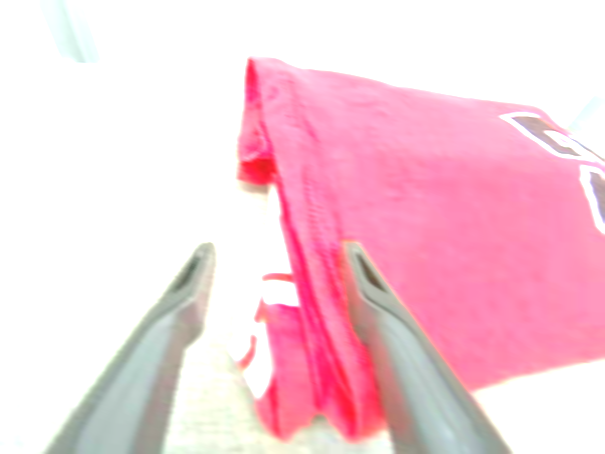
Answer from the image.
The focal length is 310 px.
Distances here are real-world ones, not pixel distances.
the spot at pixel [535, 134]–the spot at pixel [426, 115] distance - 7.1 centimetres
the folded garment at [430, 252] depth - 12.7 centimetres
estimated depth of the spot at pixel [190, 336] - 8.1 centimetres
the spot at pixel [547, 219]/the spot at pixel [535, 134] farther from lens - The spot at pixel [535, 134]
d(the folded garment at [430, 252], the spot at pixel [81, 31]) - 59.8 centimetres
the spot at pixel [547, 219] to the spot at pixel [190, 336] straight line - 15.7 centimetres
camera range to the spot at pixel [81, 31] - 44.1 centimetres
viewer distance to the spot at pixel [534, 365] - 11.4 centimetres
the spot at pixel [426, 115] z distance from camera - 18.2 centimetres
